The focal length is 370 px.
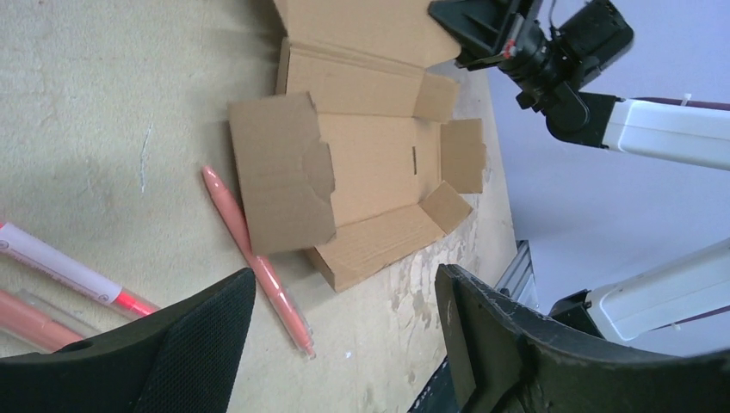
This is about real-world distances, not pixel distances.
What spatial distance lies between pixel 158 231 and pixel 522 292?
2.199 feet

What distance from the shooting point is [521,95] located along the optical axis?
475 mm

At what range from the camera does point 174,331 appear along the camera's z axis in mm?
87

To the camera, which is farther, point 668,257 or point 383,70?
point 668,257

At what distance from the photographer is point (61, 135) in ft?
0.53

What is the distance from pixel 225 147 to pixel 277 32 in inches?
4.13

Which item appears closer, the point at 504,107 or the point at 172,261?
the point at 172,261

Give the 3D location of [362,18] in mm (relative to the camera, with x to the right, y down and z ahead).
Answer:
(-6, -153, 298)

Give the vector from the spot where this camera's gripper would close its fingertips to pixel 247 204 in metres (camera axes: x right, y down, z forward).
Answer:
(-0.064, -0.027, 0.068)

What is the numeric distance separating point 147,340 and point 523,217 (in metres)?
0.78

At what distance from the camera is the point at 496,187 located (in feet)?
2.19

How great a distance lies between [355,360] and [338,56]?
24.3cm

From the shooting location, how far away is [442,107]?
40.6 cm

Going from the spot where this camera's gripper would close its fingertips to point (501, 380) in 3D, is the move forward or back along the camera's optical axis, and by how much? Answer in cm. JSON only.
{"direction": "back", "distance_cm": 5.4}

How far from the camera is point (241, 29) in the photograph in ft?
0.81

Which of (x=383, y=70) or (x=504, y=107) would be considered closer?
(x=383, y=70)

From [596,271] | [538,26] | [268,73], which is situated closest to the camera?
[268,73]

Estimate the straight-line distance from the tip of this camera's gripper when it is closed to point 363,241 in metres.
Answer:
0.16

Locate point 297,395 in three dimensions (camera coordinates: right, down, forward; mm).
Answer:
(-50, 128, 253)

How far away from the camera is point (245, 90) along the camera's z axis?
244 millimetres

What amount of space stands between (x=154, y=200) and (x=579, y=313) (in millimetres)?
482

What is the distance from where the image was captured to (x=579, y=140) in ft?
1.42

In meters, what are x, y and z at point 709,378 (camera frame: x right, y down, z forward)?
(0.038, 0.019, 0.041)

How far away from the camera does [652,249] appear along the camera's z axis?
656mm

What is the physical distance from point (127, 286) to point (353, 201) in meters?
0.18

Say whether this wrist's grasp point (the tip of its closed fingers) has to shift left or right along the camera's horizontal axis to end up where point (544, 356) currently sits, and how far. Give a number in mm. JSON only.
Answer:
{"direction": "right", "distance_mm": 41}

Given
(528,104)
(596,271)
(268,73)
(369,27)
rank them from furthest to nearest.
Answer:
(596,271)
(528,104)
(369,27)
(268,73)
